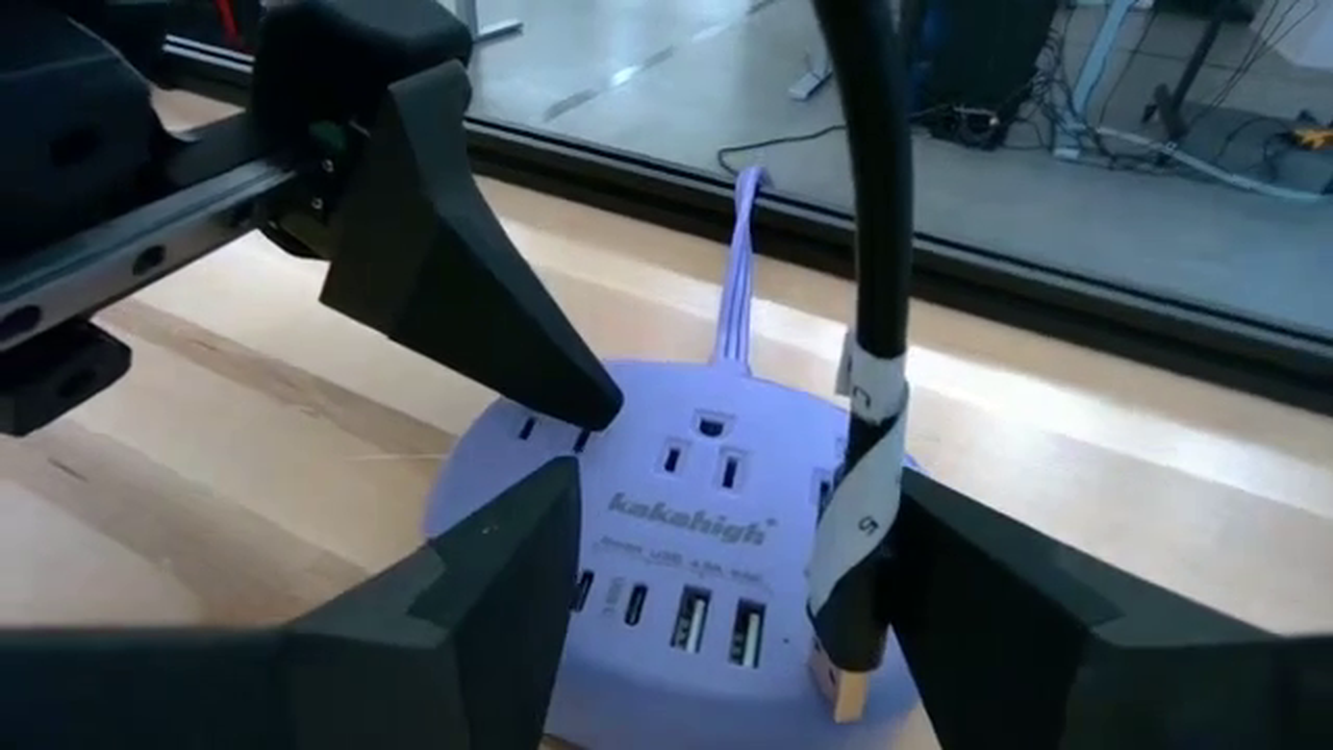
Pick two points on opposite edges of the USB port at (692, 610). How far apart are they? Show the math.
Real size ≈ 1.1 cm
Edge pixels: (684, 648), (697, 589)
Size in the image = sqrt((697 - 684)^2 + (648 - 589)^2) = 60 px
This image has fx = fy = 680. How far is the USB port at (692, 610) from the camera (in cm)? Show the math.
Distance from the camera = focal length * real size / size in the image = 680 * 1.1 / 60 = 12.5 cm
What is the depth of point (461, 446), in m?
0.154
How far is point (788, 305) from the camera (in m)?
0.261
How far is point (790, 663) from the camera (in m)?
0.119
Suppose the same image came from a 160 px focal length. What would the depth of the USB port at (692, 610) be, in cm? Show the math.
Distance from the camera = focal length * real size / size in the image = 160 * 1.1 / 60 = 2.9 cm
